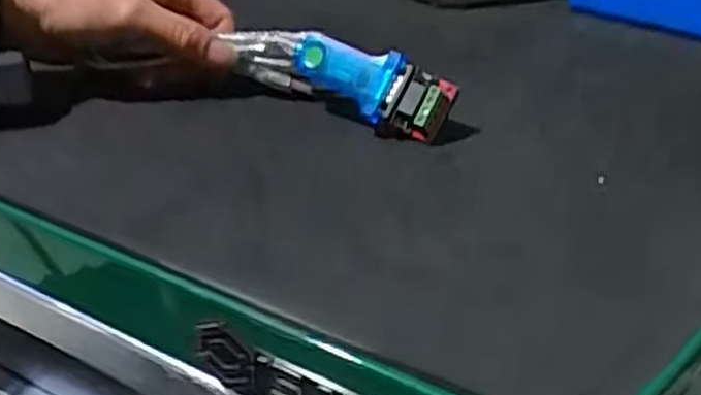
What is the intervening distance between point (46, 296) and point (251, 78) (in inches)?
6.60

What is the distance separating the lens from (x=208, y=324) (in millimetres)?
308

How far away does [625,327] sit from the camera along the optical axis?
33.5 cm

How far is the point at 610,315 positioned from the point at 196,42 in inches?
10.22

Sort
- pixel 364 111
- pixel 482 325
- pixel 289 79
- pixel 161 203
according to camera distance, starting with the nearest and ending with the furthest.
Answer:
1. pixel 482 325
2. pixel 161 203
3. pixel 364 111
4. pixel 289 79

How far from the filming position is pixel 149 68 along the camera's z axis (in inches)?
17.52

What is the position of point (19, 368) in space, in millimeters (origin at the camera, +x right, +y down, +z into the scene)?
(-205, 106, 489)

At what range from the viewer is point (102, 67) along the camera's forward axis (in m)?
0.455

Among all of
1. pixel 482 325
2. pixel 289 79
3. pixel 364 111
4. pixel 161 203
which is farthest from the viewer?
pixel 289 79

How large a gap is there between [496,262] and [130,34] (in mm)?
243

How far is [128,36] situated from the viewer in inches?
17.19

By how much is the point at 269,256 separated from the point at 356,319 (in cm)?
4.6

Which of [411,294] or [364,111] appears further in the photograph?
[364,111]

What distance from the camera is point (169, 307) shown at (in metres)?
0.321

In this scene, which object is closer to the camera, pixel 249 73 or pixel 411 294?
pixel 411 294

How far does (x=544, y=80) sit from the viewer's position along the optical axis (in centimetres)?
43.2

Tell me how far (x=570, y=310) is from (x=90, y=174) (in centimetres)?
23.1

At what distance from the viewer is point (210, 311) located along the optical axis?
12.07 inches

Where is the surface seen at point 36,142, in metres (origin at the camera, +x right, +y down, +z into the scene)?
(-0.160, -0.028, 0.405)

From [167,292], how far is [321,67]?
160 mm

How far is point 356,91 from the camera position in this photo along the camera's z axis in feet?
1.360

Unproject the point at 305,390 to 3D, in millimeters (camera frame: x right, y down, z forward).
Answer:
(-16, 69, 289)

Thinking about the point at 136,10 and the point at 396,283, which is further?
the point at 136,10
